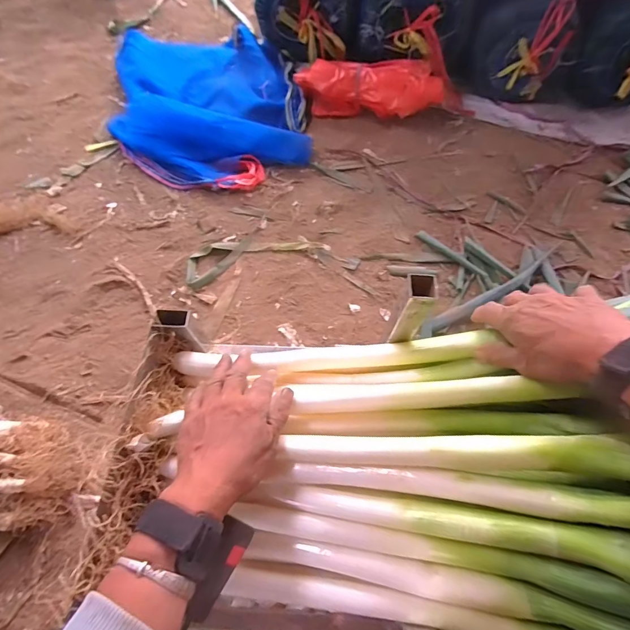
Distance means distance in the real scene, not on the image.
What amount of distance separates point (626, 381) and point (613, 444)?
0.212 ft

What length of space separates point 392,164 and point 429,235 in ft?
0.761

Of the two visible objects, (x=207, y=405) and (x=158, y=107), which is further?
(x=158, y=107)

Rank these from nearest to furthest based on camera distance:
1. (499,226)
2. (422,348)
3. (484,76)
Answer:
(422,348)
(499,226)
(484,76)

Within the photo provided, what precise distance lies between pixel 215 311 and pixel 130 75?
776 millimetres

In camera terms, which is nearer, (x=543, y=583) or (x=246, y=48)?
(x=543, y=583)

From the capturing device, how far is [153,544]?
0.226 meters

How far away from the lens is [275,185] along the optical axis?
0.883m

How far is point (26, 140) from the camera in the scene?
91.8cm

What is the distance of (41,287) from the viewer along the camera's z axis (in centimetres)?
73.2

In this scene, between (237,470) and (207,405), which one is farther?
(207,405)

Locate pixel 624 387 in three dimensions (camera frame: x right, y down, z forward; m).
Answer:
(0.191, 0.045, 0.221)

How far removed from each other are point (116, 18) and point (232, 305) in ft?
3.795

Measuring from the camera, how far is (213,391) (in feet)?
1.113

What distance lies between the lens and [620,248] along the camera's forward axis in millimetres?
820

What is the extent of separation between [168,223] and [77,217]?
203 millimetres

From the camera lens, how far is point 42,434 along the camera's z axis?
0.592 metres

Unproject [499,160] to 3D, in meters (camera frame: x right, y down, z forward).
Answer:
(0.479, -0.401, 0.930)

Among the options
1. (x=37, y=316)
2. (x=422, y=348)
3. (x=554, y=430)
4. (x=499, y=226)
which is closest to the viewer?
(x=554, y=430)

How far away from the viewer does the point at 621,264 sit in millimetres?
798

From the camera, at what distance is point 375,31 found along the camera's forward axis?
3.167 ft

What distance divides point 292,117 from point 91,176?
52.7cm

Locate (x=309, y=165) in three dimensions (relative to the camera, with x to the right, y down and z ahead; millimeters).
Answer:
(-14, -383, 919)
